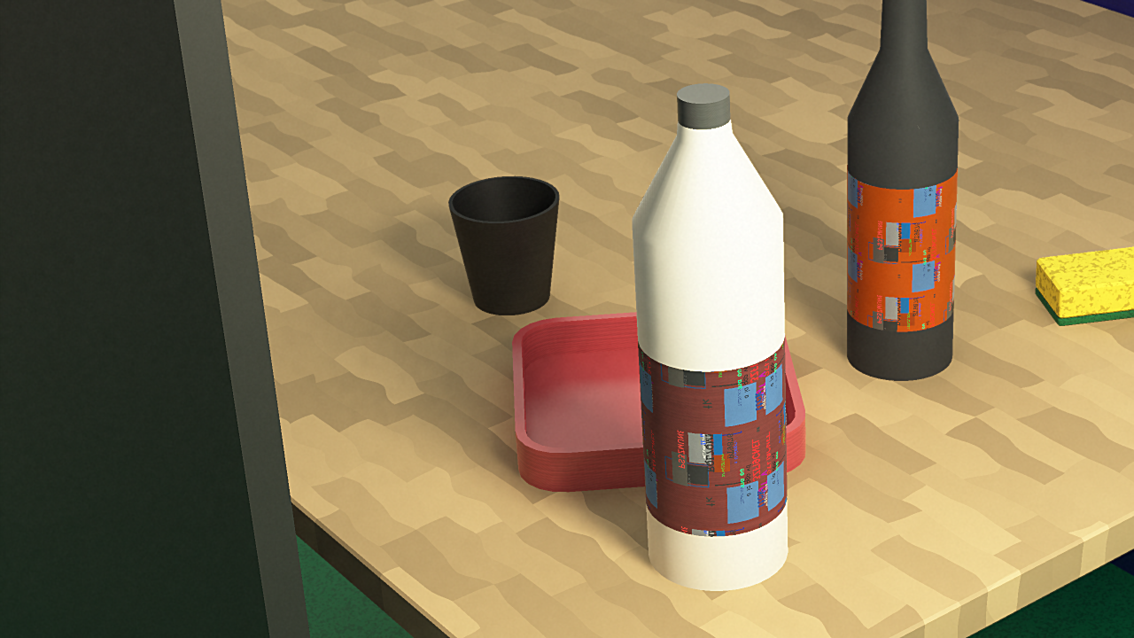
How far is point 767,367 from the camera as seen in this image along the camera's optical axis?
128.8cm

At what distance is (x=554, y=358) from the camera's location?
1.614 m

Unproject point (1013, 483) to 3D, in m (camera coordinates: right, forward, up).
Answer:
(0.292, 1.434, -0.108)

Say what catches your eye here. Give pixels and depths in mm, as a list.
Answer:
- cup (508, 248): 1647 mm

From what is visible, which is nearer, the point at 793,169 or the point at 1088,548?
the point at 1088,548

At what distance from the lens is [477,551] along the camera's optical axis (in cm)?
140.1

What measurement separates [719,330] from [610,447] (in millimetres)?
208

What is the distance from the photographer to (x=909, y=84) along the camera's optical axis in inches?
57.87

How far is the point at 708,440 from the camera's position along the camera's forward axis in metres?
1.297

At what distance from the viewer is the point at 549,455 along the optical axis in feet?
4.742

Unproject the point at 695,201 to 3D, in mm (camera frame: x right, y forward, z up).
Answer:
(73, 1239, 66)

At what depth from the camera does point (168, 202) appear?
933mm

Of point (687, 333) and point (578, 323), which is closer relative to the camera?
point (687, 333)

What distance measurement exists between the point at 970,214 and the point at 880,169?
1.069 feet

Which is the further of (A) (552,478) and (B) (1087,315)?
(B) (1087,315)

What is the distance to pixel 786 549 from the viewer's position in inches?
53.94

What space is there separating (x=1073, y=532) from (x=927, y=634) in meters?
0.135

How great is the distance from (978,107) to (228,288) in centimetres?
119.8
